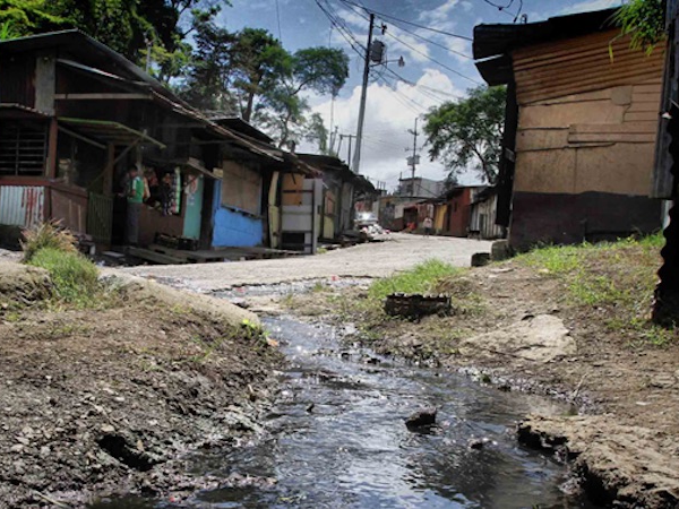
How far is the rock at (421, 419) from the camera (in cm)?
289.3
